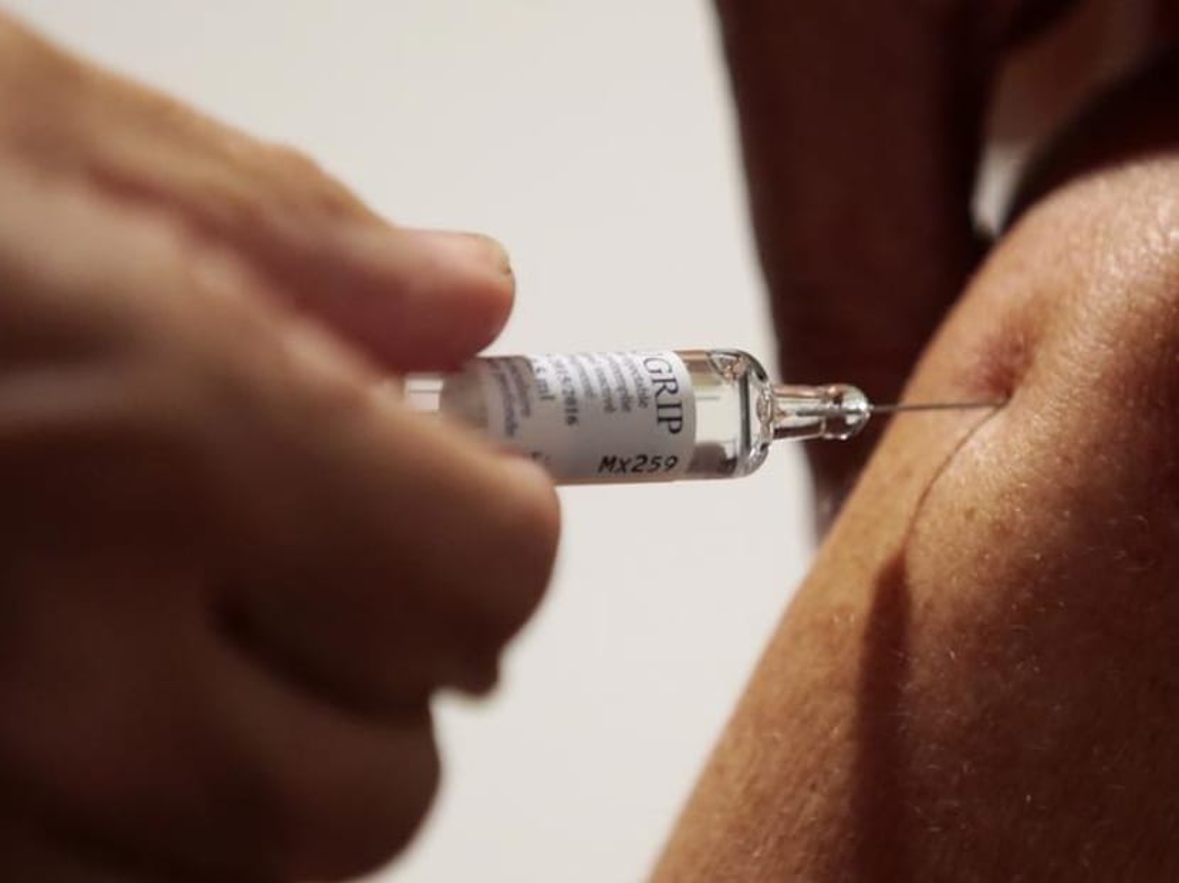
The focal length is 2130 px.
the syringe width estimate: 0.9 centimetres.
depth reading for the syringe: 14.6 centimetres.
the needle depth: 16.8 centimetres.
the syringe near (645,409)–the needle near (932,406) distance: 3.2 centimetres.
